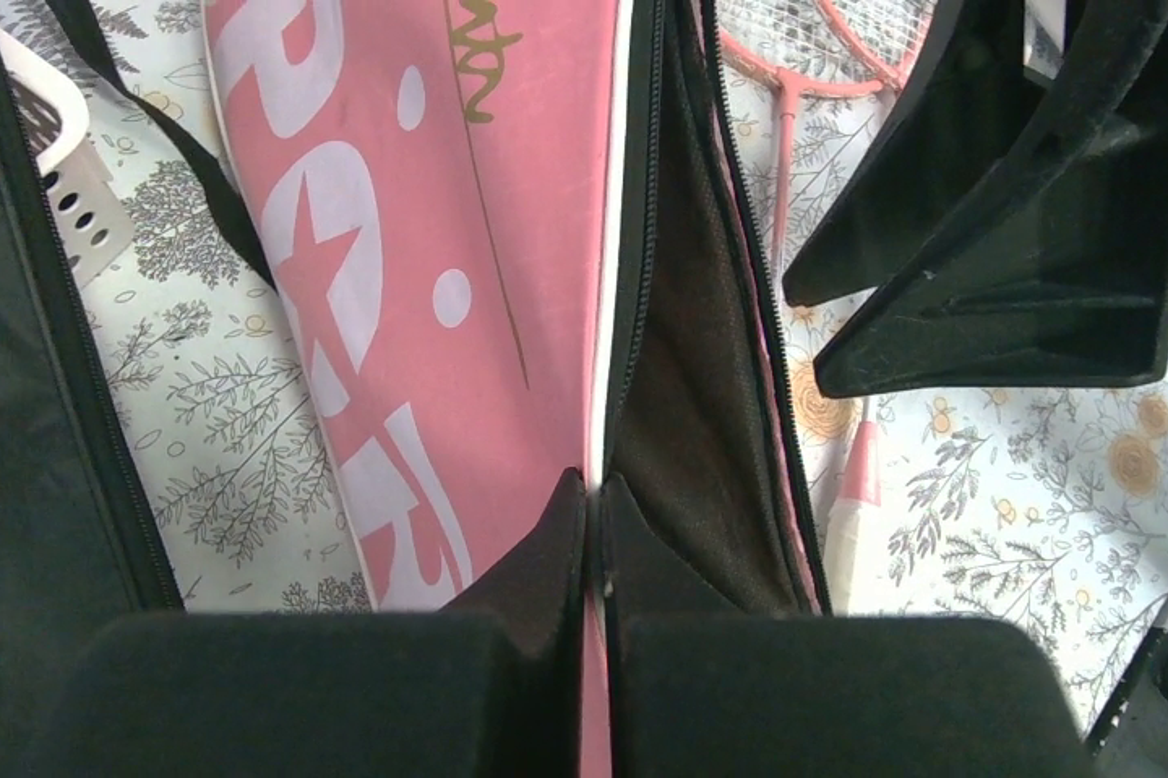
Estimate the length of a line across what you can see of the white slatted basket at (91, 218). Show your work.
Physical span ≈ 8.5 cm
Edges: (39, 57), (108, 265)
Apparent span = sqrt((108 - 39)^2 + (265 - 57)^2) = 219 px
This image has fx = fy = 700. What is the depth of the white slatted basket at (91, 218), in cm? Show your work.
Depth = focal length * physical span / apparent span = 700 * 8.5 / 219 = 27.2 cm
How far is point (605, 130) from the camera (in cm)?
14.1
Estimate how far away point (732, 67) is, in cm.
41.2
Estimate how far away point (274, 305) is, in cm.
31.1
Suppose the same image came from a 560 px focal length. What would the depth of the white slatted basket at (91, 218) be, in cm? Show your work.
Depth = focal length * physical span / apparent span = 560 * 8.5 / 219 = 21.7 cm
